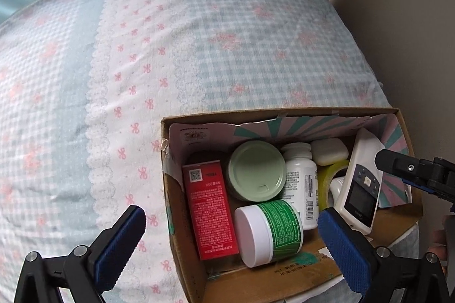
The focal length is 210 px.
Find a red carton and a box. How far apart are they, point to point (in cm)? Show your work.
Red carton: pixel (203, 179), depth ≈ 21.2 cm
Box: pixel (233, 289), depth ≈ 16.7 cm
Difference in the image plane ≈ 10.9 cm
Depth difference = 21.2 - 16.7 = 4.5 cm
Straight-line distance = √(difference in the image plane² + depth difference²) = √(10.9² + 4.5²) = 11.8 cm
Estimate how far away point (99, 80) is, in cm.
25.8
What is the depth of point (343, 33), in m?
0.39
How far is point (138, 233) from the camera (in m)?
0.10
